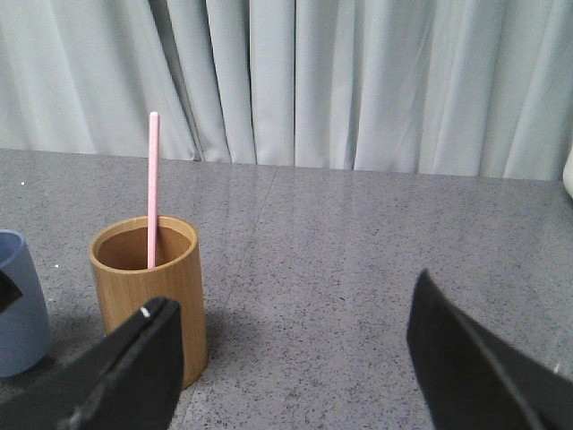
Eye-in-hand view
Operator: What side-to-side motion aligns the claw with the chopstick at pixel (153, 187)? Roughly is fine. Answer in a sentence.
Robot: My estimate is 11cm left.
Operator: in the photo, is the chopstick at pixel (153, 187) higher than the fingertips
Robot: Yes.
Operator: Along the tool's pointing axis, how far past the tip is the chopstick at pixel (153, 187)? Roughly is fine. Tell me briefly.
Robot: Still 25cm.
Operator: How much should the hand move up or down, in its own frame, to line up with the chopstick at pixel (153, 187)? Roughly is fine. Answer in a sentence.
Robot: Move 4cm down.
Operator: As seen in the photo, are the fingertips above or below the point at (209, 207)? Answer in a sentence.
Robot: The fingertips appear below the point at (209, 207) in the photo.
